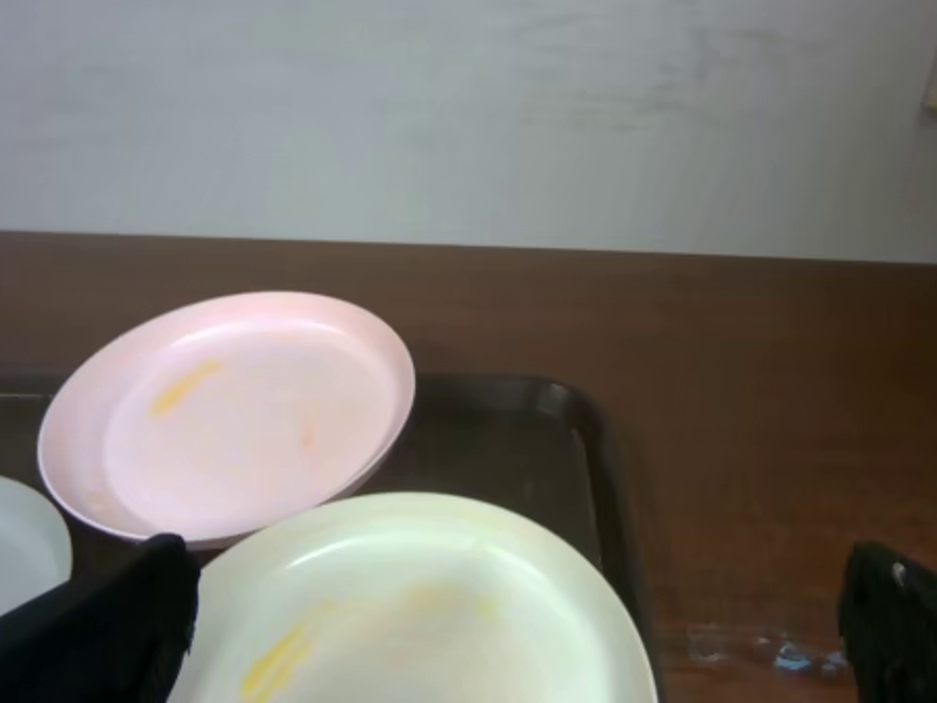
- the white plate at (401, 597) left-right offset: Left 1.9 inches.
- L/R offset to the tray at (503, 443): Left 0.3 inches.
- TCP vertical move in camera frame for the white plate at (401, 597): Down.
